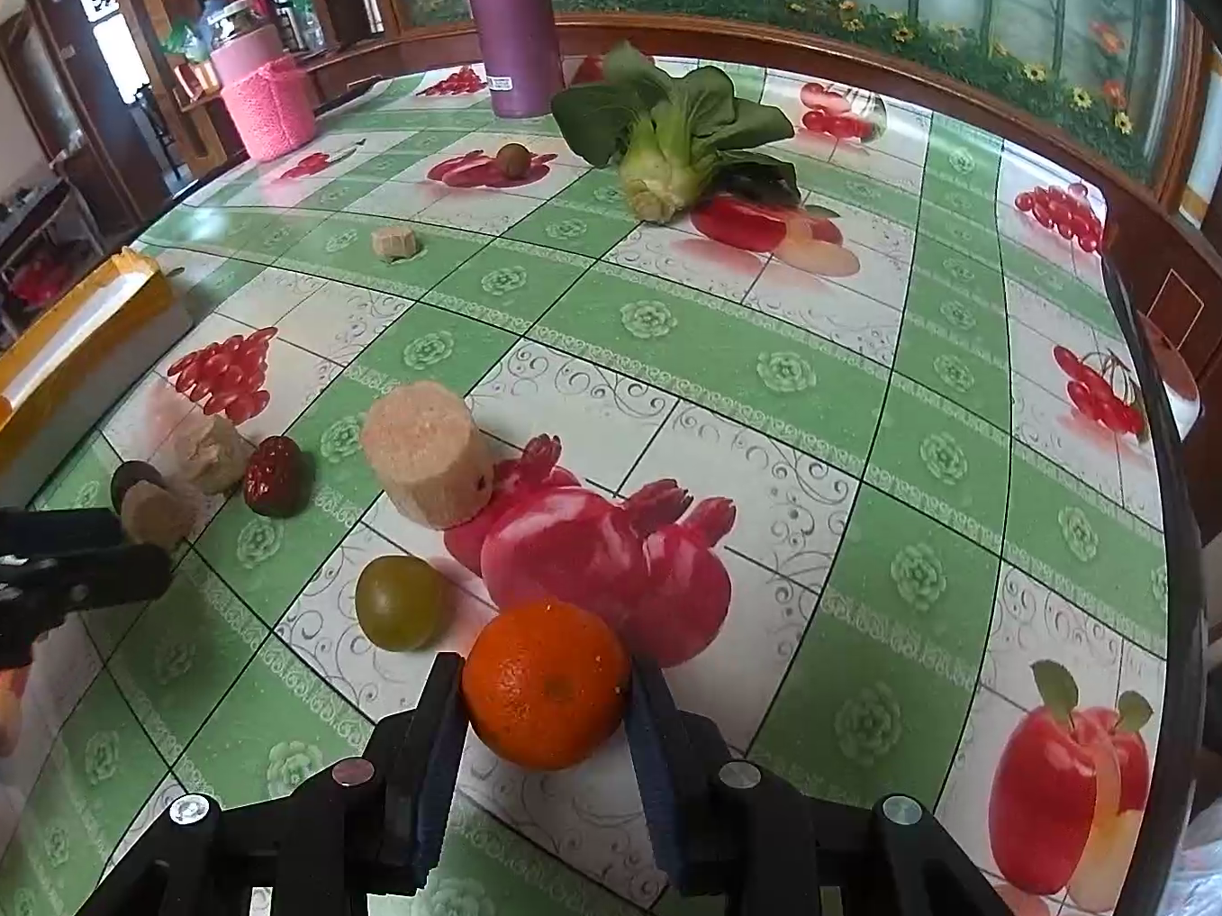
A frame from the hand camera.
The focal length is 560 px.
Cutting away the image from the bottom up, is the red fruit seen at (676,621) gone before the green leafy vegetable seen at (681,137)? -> yes
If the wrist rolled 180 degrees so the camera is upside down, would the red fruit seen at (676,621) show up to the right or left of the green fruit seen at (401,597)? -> left
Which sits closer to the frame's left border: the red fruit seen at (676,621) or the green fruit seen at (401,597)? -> the green fruit
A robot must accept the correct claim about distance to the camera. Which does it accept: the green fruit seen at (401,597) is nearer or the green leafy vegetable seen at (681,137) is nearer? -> the green fruit is nearer
